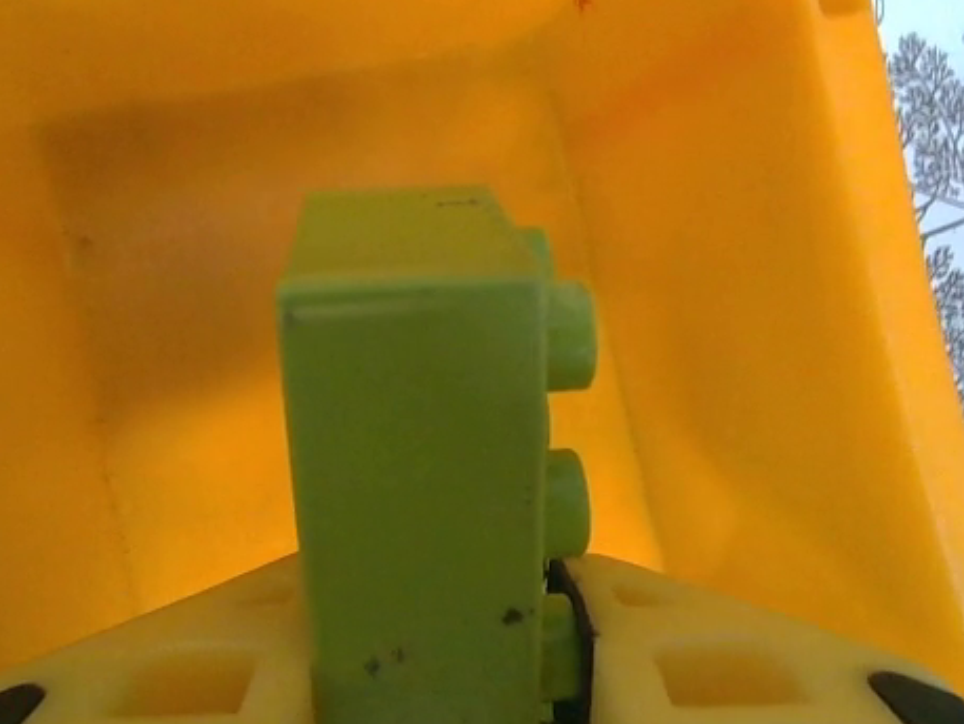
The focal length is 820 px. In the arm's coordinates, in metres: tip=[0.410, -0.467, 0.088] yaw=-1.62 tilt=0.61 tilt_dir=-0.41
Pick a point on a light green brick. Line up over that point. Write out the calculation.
Light green brick: pixel (415, 461)
Where the gripper would land: (454, 593)
Error right in the picture ≈ -0.011 m
Error up in the picture ≈ 0.018 m
Picture right, in the arm's axes = (cos(yaw), sin(yaw)) = (cos(-1.62), sin(-1.62)) = (-0.049, -0.999)
Picture up, in the arm's axes = (-sin(yaw), cos(yaw)) = (0.999, -0.049)
Move = error right × picture right + error up × picture up = -0.011 × (-0.049, -0.999) + 0.018 × (0.999, -0.049) = (0.019, 0.010) m
New position = tip + move = (0.410, -0.467) + (0.019, 0.010) = (0.429, -0.457) m
Length of the move = √(0.019² + 0.010²) = 0.021 m
Lined up to begin with (within 0.02 m)? 0.021 ≥ 0.02, so no
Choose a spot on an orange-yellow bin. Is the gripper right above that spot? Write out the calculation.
Orange-yellow bin: pixel (748, 314)
Where the gripper would land: (454, 593)
Error right in the picture ≈ 0.045 m
Error up in the picture ≈ 0.033 m
Picture right, in the arm's axes = (cos(yaw), sin(yaw)) = (cos(-1.62), sin(-1.62)) = (-0.049, -0.999)
Picture up, in the arm's axes = (-sin(yaw), cos(yaw)) = (0.999, -0.049)
Move = error right × picture right + error up × picture up = 0.045 × (-0.049, -0.999) + 0.033 × (0.999, -0.049) = (0.031, -0.047) m
New position = tip + move = (0.410, -0.467) + (0.031, -0.047) = (0.441, -0.514) m
Length of the move = √(0.031² + (-0.047)²) = 0.056 m
Lined up (within 0.02 m)? 0.056 ≥ 0.02, so no
